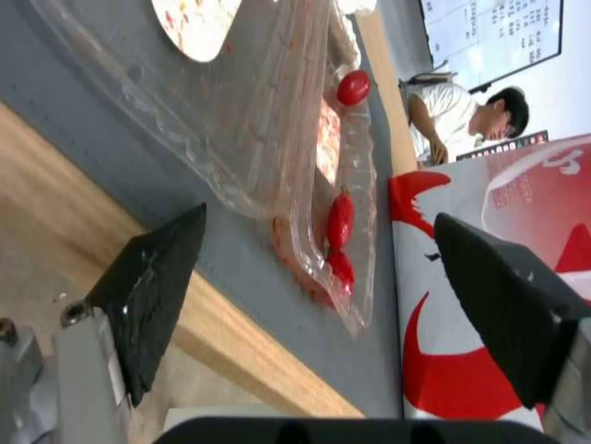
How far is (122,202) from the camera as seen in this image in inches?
3.90

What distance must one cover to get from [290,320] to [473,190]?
29.3cm

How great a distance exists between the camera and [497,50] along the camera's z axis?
2624 mm

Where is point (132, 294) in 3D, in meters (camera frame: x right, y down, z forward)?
(-0.041, 0.013, 0.075)

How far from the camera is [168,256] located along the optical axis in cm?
9.3

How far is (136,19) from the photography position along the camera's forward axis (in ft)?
0.371

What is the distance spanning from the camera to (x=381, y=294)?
1.127 feet

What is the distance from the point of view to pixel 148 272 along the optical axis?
0.082 m

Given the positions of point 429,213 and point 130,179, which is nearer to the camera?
point 130,179

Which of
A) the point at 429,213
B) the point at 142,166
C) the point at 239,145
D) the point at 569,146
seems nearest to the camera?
the point at 142,166

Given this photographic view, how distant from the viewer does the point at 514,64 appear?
104.53 inches

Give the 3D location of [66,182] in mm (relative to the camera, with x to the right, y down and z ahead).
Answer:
(-67, -9, 86)

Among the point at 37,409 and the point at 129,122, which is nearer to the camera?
the point at 37,409

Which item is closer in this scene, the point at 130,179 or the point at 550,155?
the point at 130,179

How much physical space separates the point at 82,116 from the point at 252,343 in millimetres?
98

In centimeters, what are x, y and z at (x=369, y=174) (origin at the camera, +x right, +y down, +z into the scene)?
(6.0, -2.9, 23.9)

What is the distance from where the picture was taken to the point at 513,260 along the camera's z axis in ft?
0.287

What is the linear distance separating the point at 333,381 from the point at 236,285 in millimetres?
110

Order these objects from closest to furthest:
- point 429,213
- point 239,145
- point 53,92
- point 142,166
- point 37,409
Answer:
point 37,409
point 53,92
point 142,166
point 239,145
point 429,213

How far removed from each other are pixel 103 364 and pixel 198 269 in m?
0.059

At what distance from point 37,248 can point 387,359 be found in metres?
0.317

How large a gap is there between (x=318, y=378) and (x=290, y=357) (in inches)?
1.42

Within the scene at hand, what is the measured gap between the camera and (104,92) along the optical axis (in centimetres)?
9.9
